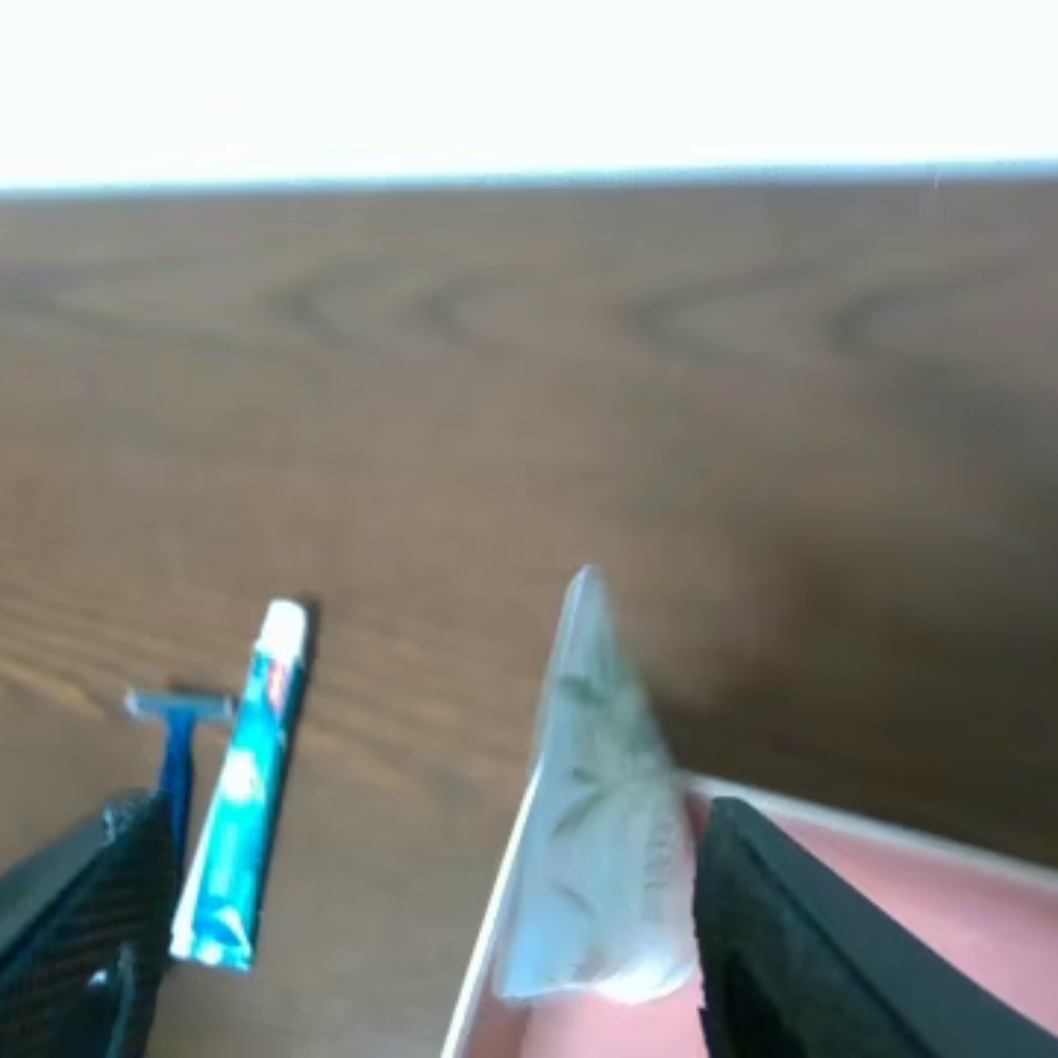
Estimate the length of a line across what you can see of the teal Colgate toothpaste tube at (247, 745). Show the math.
Physical size ≈ 14.6 cm
Edges: (209, 961), (274, 599)
Apparent size = √((274 − 209)² + (961 − 599)²) = 368 px
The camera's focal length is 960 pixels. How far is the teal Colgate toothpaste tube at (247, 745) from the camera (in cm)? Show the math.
Depth = focal length × physical size / apparent size = 960 × 14.6 / 368 = 38.1 cm
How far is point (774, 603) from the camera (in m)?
0.377
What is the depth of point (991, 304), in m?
0.415
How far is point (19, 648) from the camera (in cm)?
46.7
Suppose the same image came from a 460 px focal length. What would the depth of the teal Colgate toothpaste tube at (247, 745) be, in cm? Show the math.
Depth = focal length × physical size / apparent size = 460 × 14.6 / 368 = 18.2 cm
